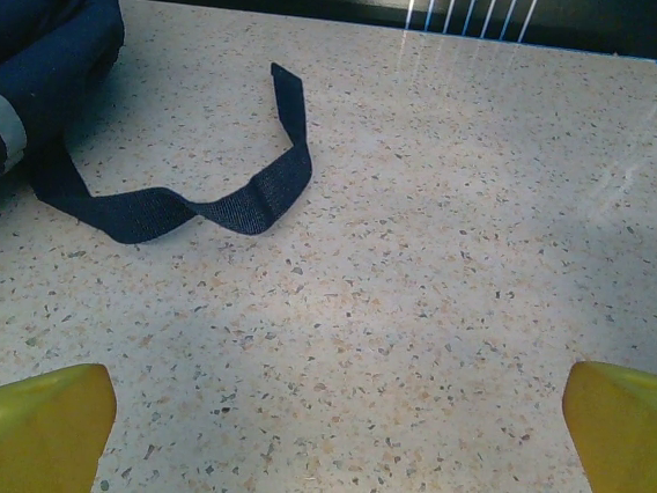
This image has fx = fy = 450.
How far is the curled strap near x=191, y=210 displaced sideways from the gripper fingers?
Maybe 6.4 centimeters to the left.
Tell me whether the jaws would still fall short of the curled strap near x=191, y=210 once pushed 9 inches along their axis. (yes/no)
No.
